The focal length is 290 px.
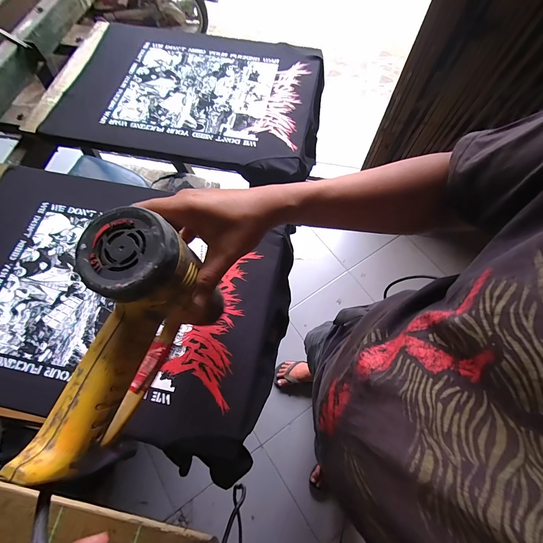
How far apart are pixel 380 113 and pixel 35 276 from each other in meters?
2.381

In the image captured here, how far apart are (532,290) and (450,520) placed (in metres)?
0.153

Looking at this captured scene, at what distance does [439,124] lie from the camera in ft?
4.227

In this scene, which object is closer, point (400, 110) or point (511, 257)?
point (511, 257)

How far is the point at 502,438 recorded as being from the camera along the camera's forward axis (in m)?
0.173

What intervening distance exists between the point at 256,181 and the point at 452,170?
14.28 inches

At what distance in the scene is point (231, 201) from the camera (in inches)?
10.11

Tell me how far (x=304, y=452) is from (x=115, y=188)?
1193 mm

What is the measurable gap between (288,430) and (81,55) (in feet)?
4.509

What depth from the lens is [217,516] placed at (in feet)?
3.528

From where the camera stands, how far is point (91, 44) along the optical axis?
2.214 feet

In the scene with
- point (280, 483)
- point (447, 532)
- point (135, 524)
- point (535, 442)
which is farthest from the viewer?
point (280, 483)

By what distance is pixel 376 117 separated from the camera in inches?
85.42

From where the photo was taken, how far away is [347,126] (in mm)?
2251

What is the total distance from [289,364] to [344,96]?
199.0 centimetres

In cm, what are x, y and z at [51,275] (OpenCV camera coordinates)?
(-35.9, 0.7, 46.7)

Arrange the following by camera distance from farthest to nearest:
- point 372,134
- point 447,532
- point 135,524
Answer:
point 372,134
point 135,524
point 447,532

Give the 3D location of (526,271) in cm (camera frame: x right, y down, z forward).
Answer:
(16.5, 0.0, 18.5)

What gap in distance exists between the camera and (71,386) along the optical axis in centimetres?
19.7

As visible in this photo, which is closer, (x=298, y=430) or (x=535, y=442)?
(x=535, y=442)

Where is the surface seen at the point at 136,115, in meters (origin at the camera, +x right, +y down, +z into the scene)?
(-0.283, -0.328, 0.602)

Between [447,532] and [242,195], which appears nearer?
[447,532]

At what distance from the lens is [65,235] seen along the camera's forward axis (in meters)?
0.496
